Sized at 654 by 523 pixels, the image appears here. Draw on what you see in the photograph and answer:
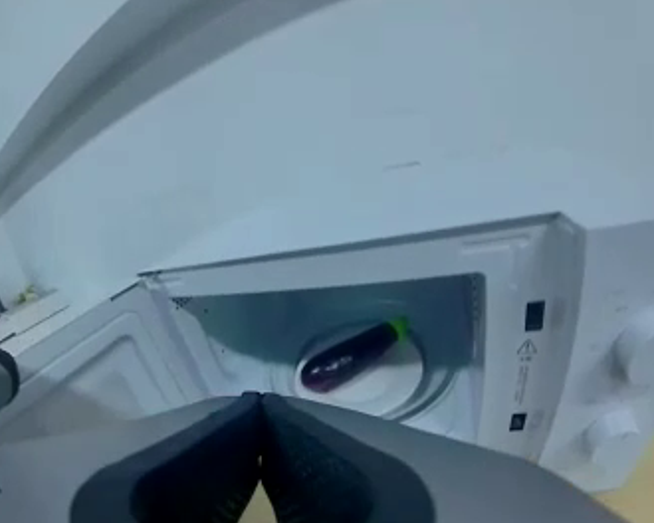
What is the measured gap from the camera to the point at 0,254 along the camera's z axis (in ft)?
3.860

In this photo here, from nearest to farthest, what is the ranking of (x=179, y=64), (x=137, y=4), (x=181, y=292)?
(x=181, y=292)
(x=137, y=4)
(x=179, y=64)

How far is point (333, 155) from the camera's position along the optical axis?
1.961 feet

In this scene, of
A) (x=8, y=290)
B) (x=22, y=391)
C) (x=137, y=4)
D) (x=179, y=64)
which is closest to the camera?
(x=22, y=391)

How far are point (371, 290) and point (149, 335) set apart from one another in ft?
1.114

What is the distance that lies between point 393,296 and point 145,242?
2.553ft

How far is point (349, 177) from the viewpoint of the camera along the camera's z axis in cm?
60.9

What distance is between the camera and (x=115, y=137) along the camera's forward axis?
28.08 inches

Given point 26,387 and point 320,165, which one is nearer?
point 26,387

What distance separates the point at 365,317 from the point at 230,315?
212 mm

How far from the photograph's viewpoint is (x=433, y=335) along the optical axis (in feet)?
1.307

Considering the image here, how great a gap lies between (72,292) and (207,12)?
1.378 metres

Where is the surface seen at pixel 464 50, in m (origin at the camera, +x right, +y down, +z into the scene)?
(0.263, -0.366, 0.460)

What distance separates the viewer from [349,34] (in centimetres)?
49.3

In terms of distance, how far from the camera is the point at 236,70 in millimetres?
567

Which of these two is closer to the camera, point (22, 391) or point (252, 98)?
point (22, 391)

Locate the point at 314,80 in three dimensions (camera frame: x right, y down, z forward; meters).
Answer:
(-0.014, -0.362, 0.544)

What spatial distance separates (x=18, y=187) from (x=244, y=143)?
4.604ft

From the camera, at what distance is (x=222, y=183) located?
68.7cm

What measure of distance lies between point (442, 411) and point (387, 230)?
0.215m

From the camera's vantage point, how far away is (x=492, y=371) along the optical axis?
210mm

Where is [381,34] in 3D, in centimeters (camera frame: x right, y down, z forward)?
(11.9, -41.6, 48.1)
